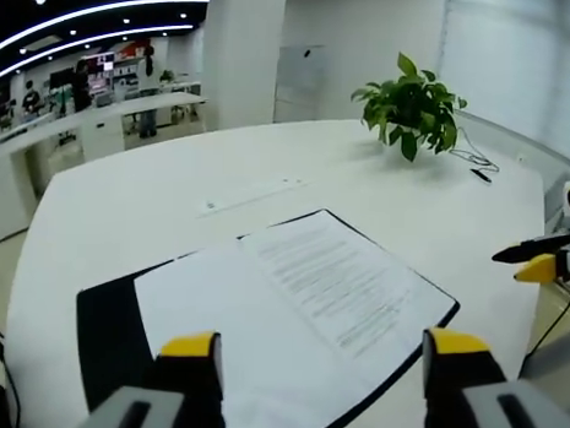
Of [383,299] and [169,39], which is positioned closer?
[383,299]

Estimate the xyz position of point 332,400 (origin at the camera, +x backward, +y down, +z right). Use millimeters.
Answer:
(-203, 184, 40)

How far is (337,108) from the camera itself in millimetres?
2988

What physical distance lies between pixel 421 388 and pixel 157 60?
7855 mm

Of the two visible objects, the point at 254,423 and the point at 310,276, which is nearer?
the point at 254,423

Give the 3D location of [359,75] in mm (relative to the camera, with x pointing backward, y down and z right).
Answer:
(-2582, -1605, 811)

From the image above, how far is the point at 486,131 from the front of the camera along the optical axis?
1694 mm

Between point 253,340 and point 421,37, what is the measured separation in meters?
2.818

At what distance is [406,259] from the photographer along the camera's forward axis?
396 millimetres

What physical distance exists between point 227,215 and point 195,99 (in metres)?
2.136

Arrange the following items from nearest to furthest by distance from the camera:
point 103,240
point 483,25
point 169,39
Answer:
point 103,240, point 483,25, point 169,39

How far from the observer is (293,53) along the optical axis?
10.113 ft

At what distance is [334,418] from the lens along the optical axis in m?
0.186

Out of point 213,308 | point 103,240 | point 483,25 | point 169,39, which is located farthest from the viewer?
point 169,39

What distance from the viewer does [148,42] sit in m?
5.112

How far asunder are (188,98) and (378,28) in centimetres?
214.6

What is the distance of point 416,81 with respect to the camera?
0.672m

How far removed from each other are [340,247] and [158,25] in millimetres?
7553

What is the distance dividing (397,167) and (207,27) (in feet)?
9.651

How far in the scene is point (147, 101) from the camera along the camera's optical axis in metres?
2.285

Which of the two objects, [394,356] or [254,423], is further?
[394,356]

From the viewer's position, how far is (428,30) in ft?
5.781

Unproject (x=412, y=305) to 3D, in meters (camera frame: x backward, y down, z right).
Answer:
(-0.300, 0.125, 0.167)
